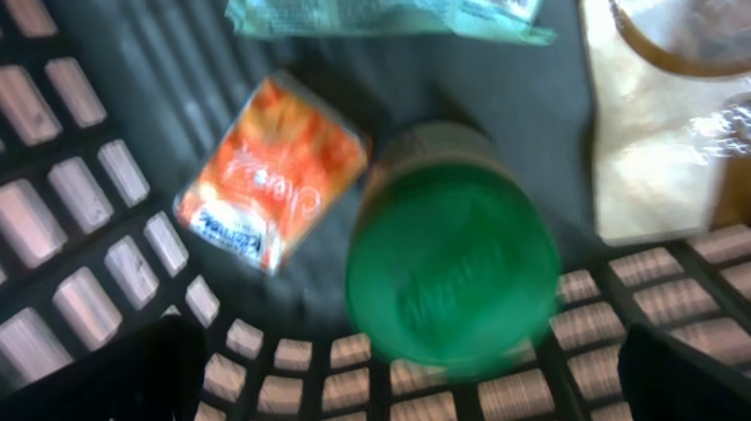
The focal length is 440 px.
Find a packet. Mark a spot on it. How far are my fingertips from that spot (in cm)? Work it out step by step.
Where the fingertips would meet: at (402, 342), depth ≈ 9.5 cm
Packet: at (287, 163), depth ≈ 17.7 cm
Ahead = object depth - fingertip depth = 17.7 - 9.5 = 8.2 cm
Right of the fingertips ≈ -4.7 cm
Down from the fingertips ≈ -4.3 cm
Total distance = sqrt(ahead^2 + right^2 + down^2) = sqrt(8.2^2 + (-4.7)^2 + (-4.3)^2) = 10.4 cm
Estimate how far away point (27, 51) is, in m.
0.15
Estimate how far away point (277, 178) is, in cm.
17.9
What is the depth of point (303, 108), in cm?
17.3
